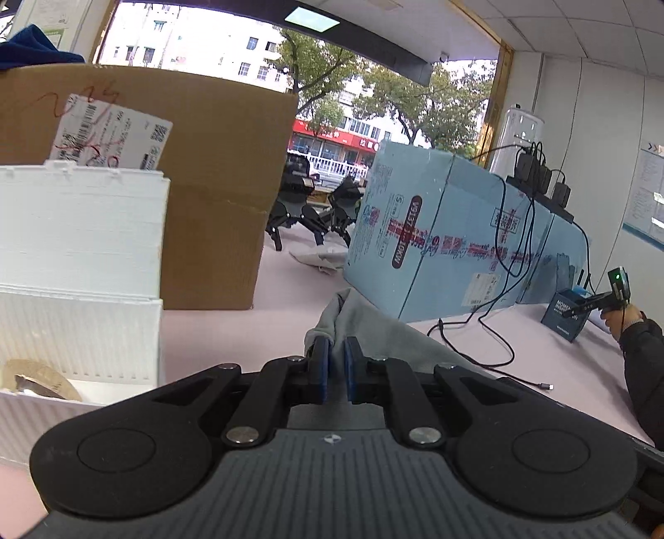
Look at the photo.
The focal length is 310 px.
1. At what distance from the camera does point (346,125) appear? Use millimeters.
3889 mm
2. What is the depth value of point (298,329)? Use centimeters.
41.4 cm
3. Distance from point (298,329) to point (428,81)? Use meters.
4.590 m
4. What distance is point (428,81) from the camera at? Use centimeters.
375.0 cm
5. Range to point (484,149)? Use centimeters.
267.3 cm
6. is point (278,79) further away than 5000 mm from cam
no
